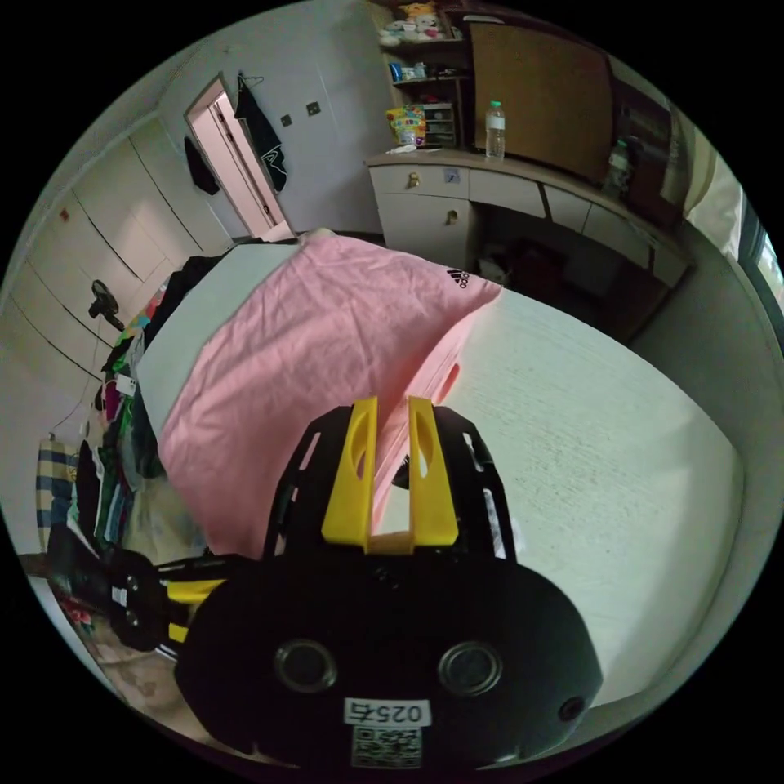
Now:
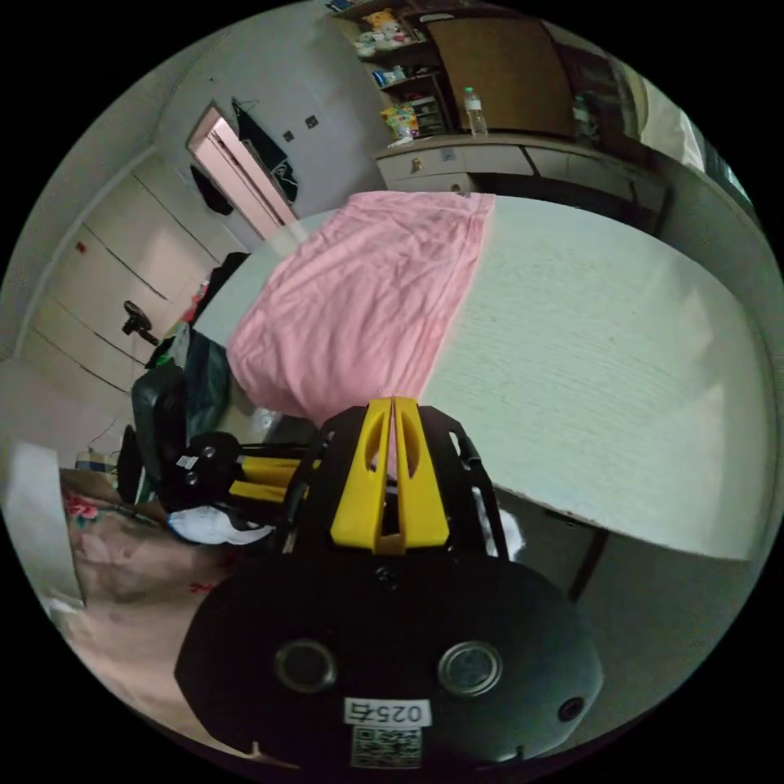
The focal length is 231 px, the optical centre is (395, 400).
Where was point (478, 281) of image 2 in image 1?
hidden
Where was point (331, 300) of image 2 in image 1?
[250, 458]
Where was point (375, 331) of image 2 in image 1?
hidden
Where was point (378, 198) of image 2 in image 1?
[342, 251]
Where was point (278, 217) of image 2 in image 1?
[264, 203]
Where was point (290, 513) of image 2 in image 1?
on the gripper
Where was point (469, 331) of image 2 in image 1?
hidden
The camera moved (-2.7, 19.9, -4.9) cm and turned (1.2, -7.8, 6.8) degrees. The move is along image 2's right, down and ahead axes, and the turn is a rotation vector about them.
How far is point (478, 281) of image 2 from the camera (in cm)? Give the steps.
Same point in image 1: hidden, so can't triangulate
Estimated depth: about 21.3 cm
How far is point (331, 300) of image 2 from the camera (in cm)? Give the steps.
Same point in image 1: (250, 458)
Lens distortion: too large to triangulate
Estimated depth: about 26.2 cm
